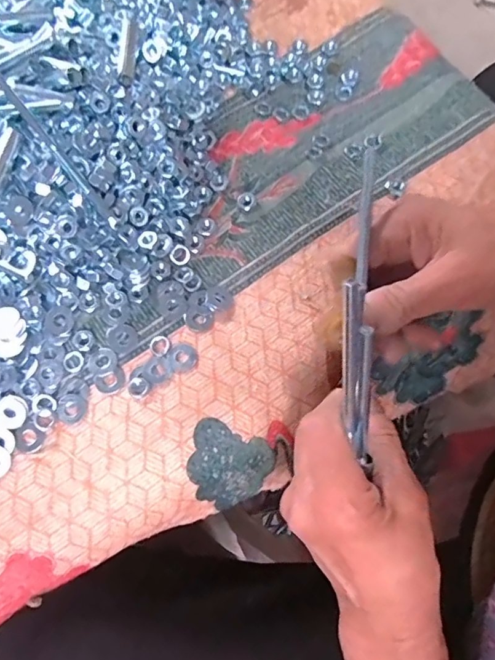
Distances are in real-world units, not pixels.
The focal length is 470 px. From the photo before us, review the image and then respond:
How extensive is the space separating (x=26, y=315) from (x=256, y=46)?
27.6cm

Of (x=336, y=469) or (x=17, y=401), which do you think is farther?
(x=17, y=401)

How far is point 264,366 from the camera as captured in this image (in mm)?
295

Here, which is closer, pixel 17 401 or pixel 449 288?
pixel 449 288

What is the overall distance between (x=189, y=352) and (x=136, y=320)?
43mm

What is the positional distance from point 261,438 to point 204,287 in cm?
10.8

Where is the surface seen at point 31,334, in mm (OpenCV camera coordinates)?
(-139, 3, 295)

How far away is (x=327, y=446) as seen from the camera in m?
0.228

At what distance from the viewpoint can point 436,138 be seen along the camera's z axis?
365mm

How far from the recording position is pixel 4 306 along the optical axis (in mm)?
301

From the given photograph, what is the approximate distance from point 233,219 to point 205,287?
58mm

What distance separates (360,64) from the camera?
389mm

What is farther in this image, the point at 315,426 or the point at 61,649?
the point at 61,649

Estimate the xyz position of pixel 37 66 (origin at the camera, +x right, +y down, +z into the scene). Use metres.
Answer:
(-0.146, -0.182, 0.326)

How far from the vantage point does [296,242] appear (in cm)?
33.0

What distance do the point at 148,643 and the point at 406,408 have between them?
0.233 m

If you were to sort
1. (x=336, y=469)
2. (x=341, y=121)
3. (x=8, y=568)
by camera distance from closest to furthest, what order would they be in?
(x=336, y=469)
(x=8, y=568)
(x=341, y=121)

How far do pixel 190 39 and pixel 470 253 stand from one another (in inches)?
10.78

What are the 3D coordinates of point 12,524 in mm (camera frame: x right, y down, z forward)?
(-133, 111, 255)

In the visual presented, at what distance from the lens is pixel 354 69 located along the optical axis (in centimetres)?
38.5

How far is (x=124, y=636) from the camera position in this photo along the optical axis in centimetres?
27.6

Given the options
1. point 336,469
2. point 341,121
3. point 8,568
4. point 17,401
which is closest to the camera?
point 336,469

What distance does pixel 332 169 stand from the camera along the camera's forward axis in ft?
1.154
